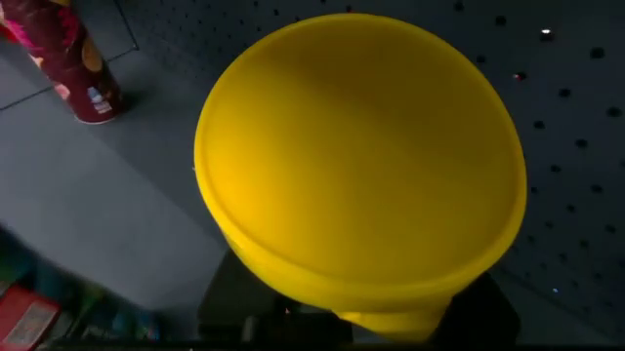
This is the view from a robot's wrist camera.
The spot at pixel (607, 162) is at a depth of 0.17 m.
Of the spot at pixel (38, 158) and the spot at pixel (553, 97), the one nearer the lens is the spot at pixel (553, 97).
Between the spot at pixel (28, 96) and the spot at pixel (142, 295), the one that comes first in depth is the spot at pixel (142, 295).
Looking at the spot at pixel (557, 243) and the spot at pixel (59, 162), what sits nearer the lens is the spot at pixel (557, 243).
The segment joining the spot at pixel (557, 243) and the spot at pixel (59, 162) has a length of 0.50 m.
